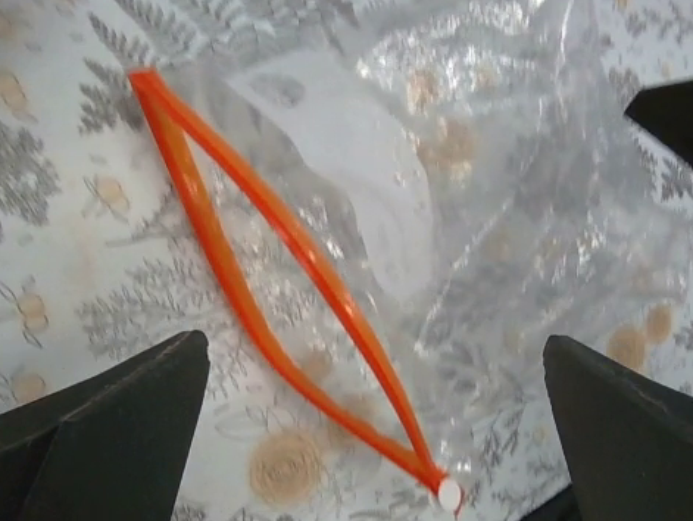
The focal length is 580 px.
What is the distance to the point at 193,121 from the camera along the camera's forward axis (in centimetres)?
24.2

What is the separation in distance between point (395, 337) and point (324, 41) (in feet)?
0.549

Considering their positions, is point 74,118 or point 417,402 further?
point 417,402

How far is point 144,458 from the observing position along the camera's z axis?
113 millimetres

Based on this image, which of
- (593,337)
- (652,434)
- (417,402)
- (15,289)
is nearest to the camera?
(652,434)

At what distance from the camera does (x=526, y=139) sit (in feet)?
1.213

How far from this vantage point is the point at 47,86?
26.2cm

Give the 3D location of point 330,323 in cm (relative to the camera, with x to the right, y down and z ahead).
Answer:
(-0.8, 3.4, 31.4)

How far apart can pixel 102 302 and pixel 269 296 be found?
0.259ft

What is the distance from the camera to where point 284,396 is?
11.92 inches

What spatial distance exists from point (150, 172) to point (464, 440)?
9.23 inches

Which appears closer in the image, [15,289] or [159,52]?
[15,289]

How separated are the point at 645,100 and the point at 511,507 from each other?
0.266 metres

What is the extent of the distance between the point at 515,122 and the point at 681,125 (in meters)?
0.169

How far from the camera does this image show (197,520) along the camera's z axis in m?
0.284

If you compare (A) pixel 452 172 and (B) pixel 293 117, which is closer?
(B) pixel 293 117

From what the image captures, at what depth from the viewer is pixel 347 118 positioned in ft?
0.984

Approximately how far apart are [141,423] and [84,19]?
0.736ft

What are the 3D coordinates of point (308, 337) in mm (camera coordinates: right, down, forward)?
(-20, 41, 309)

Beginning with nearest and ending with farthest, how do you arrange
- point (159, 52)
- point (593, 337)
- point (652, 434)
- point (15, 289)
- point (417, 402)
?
1. point (652, 434)
2. point (15, 289)
3. point (159, 52)
4. point (417, 402)
5. point (593, 337)

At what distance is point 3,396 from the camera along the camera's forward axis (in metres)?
0.253

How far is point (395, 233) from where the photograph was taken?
0.998ft

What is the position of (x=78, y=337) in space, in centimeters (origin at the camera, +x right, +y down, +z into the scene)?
(-12.0, 3.5, 26.5)
